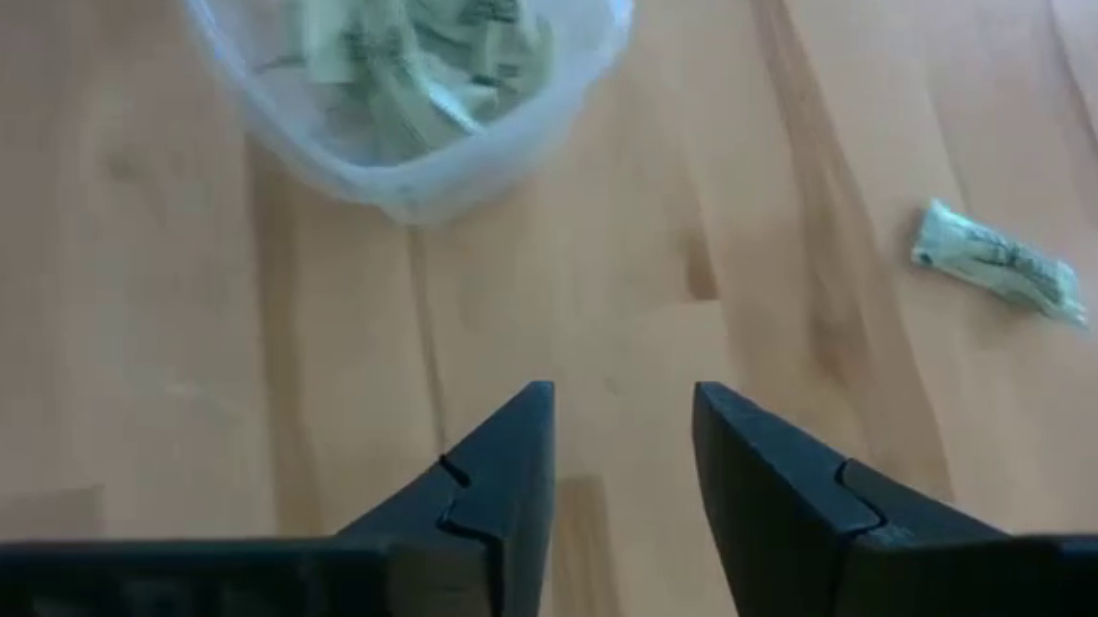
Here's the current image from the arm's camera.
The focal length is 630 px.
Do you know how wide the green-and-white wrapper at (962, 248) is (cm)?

The green-and-white wrapper at (962, 248) has a width of 1.6 centimetres.

